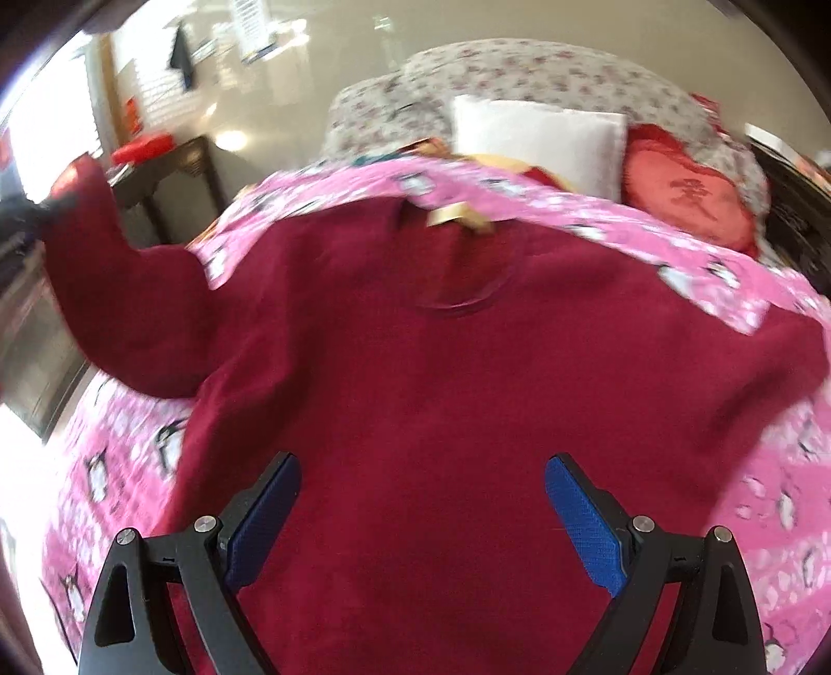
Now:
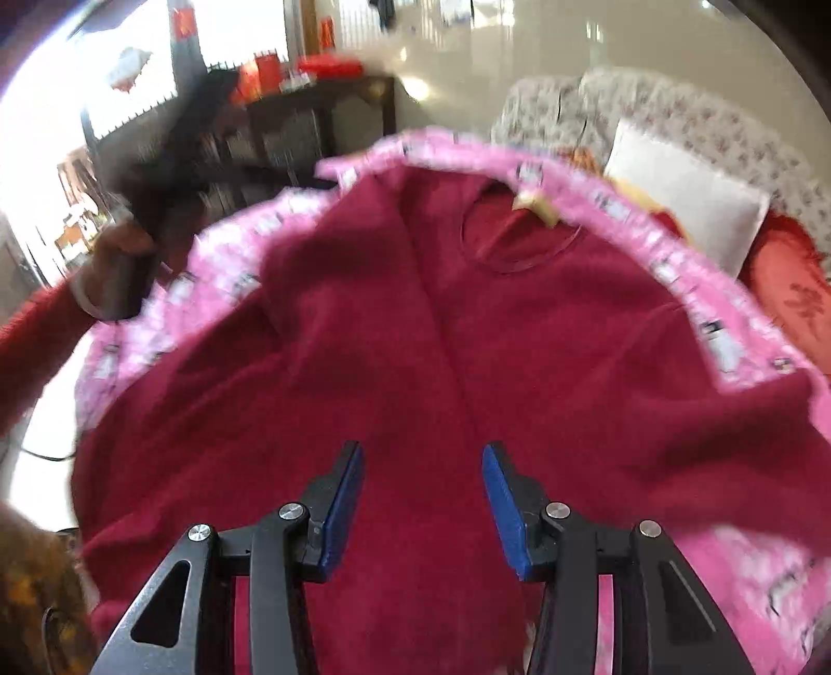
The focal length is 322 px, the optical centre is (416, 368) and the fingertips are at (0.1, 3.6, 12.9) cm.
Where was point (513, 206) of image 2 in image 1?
[428, 224]
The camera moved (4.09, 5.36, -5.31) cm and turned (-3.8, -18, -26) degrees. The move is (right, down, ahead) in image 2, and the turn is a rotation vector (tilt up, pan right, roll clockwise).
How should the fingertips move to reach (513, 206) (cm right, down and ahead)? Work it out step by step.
In image 1: (428, 224)
Lens distortion: significant, but it mostly cancels in the depth
Without the rotation = (428, 224) rotated by (3.8, 18, 26) degrees = (611, 230)
Parallax in x = 611 − 513 = 98 px
Pixels from centre = 611 − 416 = 195 px
Depth = (focal length × move right − pixels from centre × move ahead) / parallax = (322 × 4.09 − 195 × (-5.31)) / 98 = (1316.98 − (-1035.45)) / 98 = 2352.43 / 98 = 24.0 cm
Right of the camera ≈ 8.3 cm
Down from the camera ≈ -13.7 cm
From the fingertips = (right, down, depth) − fingertips = (8.3, -13.7, 24.0) − (0.1, 3.6, 12.9) = (8.2, -17.3, 11.1) cm
Between the fingers? no
